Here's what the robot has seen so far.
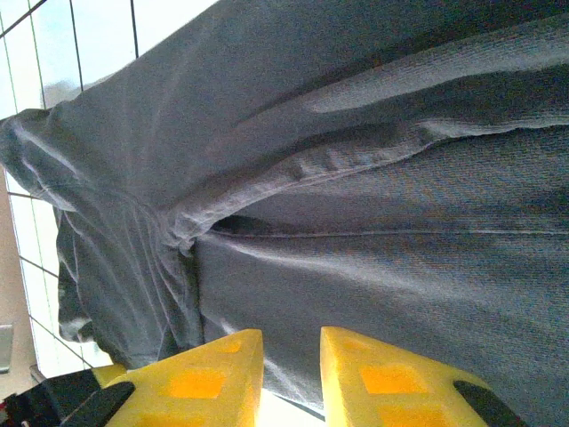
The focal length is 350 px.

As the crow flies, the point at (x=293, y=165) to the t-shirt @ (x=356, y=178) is 2.8cm.
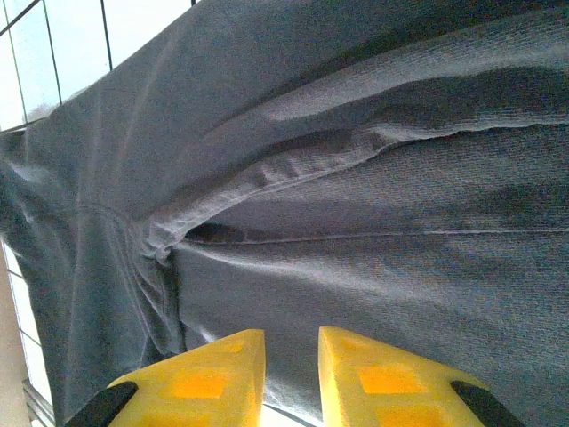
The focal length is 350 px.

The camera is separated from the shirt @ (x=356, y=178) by 14.4cm.
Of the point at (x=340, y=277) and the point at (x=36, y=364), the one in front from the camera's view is the point at (x=340, y=277).
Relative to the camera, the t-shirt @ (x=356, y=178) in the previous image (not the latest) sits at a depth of 15.2cm.
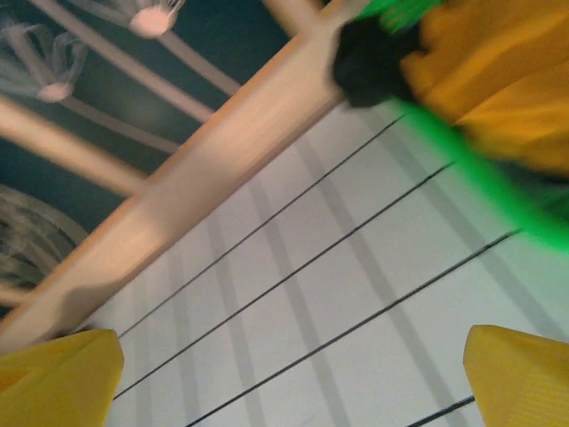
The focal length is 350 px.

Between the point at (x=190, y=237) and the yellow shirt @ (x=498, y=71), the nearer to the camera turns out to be the yellow shirt @ (x=498, y=71).
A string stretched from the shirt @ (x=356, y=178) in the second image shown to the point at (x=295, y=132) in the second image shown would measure 3.3cm.
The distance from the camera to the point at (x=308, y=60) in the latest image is 48.4cm.
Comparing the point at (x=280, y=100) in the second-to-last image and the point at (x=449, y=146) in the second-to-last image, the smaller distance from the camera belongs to the point at (x=449, y=146) in the second-to-last image.
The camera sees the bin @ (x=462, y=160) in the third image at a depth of 27.0cm.
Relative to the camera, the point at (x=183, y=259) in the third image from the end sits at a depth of 23.3cm.
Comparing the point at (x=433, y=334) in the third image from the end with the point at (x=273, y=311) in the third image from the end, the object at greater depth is the point at (x=273, y=311) in the third image from the end.
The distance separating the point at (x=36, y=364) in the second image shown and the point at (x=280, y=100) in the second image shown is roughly 61.1cm.
